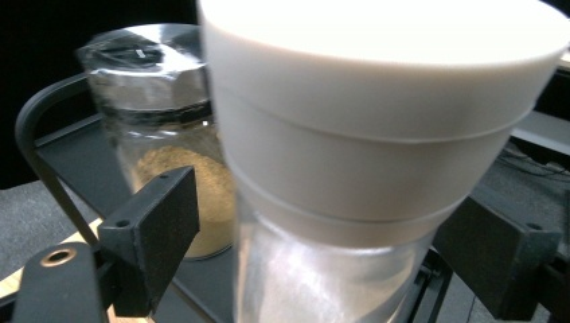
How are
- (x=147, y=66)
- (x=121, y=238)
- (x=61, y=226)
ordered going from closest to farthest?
(x=121, y=238) < (x=147, y=66) < (x=61, y=226)

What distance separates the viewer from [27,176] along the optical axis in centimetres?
138.1

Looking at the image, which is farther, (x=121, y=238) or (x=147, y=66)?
(x=147, y=66)

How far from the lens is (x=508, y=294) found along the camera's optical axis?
68 millimetres

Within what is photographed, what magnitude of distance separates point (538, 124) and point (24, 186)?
267.3 cm

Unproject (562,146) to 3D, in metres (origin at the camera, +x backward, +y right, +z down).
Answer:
(-1.513, 1.455, -0.085)

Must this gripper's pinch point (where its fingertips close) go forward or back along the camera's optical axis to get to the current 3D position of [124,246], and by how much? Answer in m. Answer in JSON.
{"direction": "back", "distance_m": 0.048}

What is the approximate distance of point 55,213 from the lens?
4.239ft

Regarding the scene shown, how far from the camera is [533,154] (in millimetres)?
1781

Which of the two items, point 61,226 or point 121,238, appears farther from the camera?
point 61,226

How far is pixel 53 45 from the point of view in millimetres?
1154

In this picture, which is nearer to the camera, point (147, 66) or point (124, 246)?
point (124, 246)

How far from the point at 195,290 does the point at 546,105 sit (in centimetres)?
215.6

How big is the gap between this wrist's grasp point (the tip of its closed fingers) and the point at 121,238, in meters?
0.067

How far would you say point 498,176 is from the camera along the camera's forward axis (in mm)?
1650

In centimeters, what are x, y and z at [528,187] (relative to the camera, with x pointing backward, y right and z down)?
(-160.4, 135.9, 14.1)

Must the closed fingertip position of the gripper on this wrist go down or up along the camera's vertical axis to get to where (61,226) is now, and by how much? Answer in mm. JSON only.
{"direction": "down", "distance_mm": 269}

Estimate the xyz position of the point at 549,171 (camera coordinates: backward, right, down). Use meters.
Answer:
(-1.710, 1.567, 0.054)

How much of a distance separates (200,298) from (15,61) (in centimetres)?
143.2

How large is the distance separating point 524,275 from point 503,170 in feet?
6.715

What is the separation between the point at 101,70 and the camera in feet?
0.355

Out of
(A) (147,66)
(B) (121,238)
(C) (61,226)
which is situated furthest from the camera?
(C) (61,226)

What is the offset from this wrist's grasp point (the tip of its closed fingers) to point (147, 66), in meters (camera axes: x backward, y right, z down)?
(0.002, -0.061, -0.045)

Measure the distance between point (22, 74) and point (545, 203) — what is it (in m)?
2.502

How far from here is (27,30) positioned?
1088 mm

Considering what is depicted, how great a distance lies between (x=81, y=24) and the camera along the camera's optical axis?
45.96 inches

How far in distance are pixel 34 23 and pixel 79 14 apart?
0.512ft
